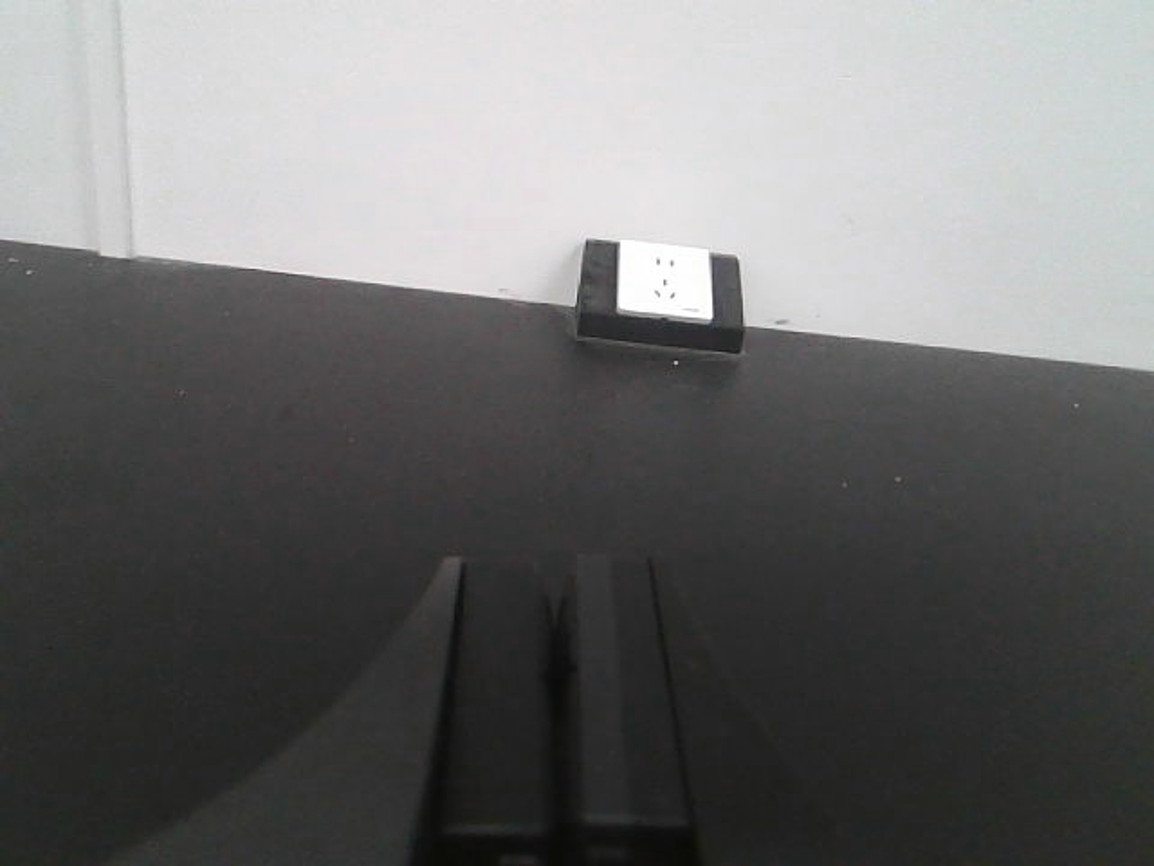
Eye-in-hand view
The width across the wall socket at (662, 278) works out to 8 centimeters.
